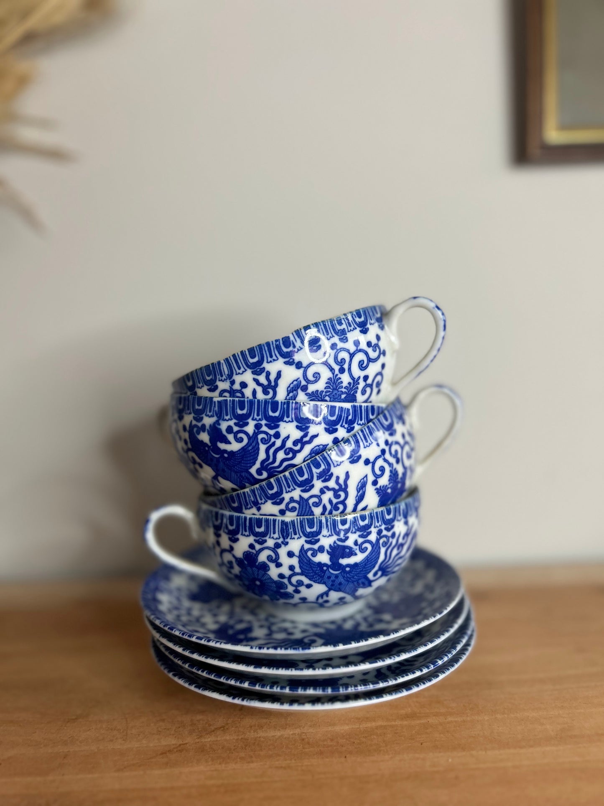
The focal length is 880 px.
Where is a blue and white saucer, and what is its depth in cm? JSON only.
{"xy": [326, 662], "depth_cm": 37.6}
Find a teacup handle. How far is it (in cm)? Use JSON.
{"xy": [435, 344], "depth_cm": 39.5}
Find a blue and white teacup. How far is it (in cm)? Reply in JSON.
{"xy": [296, 552], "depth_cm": 38.1}
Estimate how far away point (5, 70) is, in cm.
45.3
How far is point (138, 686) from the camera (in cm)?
40.1
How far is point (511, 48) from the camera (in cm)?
46.6
